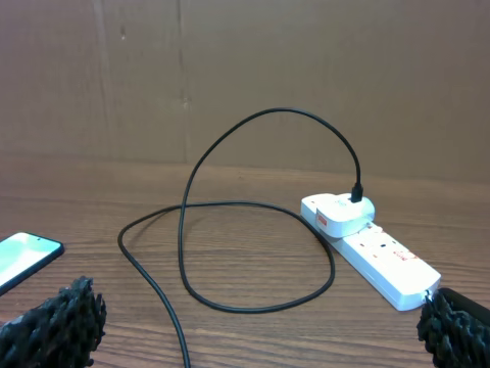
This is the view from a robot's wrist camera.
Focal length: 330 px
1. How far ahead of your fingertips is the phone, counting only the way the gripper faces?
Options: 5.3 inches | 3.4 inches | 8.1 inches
8.1 inches
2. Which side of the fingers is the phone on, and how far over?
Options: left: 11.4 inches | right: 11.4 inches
left: 11.4 inches
